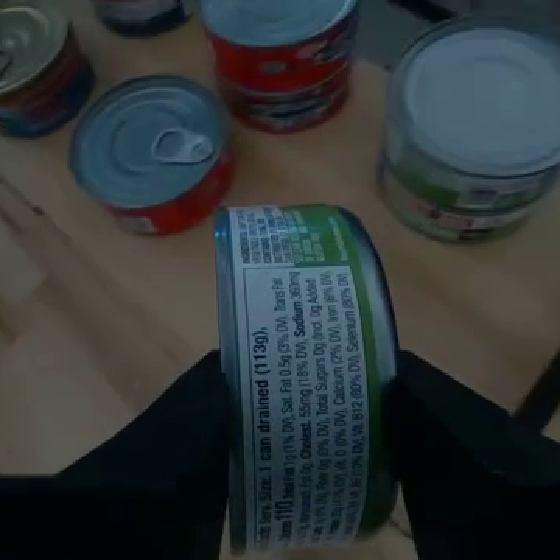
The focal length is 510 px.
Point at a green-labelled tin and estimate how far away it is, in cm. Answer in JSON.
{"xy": [305, 374], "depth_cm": 8.8}
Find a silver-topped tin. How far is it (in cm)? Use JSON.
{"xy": [492, 122], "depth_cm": 20.6}
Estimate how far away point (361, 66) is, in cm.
30.2
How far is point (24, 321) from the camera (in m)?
0.438
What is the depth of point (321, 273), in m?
0.096
